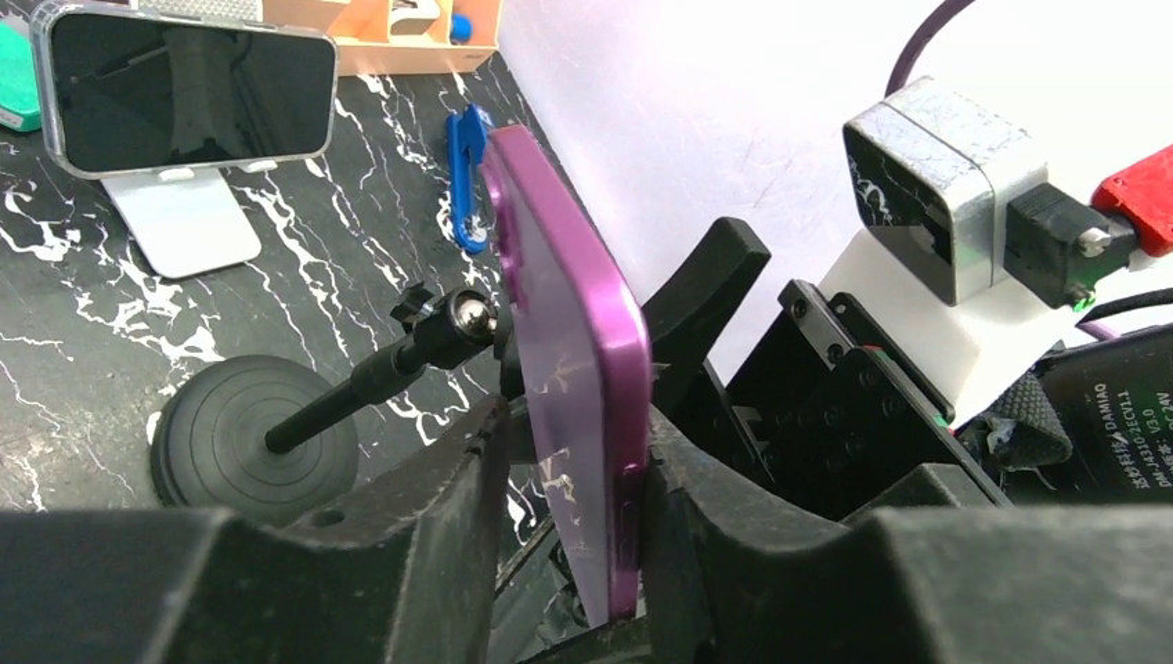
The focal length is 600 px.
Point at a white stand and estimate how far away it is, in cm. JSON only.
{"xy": [177, 204], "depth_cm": 35.5}
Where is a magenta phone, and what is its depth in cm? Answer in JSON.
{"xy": [584, 349], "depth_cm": 8.7}
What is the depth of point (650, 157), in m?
0.714
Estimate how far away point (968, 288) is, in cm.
14.2
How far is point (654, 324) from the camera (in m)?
0.199
